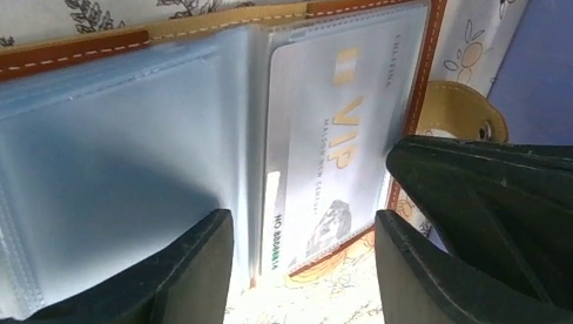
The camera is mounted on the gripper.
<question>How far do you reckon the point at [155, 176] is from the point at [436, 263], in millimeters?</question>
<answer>about 72 millimeters</answer>
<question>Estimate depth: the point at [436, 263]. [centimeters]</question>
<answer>about 9.7 centimeters</answer>
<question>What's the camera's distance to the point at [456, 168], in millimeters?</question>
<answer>about 158 millimeters</answer>
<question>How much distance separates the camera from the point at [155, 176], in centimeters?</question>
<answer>about 12.9 centimeters</answer>
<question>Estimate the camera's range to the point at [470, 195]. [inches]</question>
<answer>about 6.2 inches</answer>
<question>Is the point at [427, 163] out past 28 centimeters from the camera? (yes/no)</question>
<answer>no</answer>
